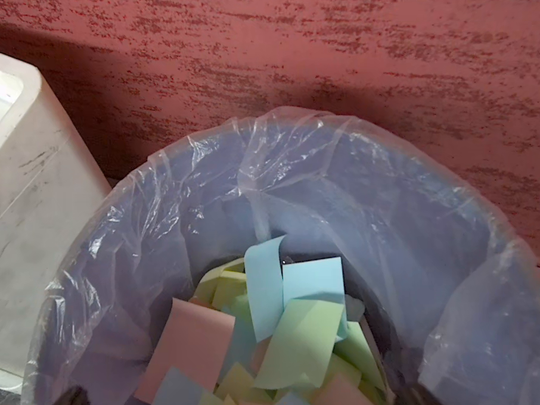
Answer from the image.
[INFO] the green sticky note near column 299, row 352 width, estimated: 4.5cm
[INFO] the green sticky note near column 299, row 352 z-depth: 29.8cm
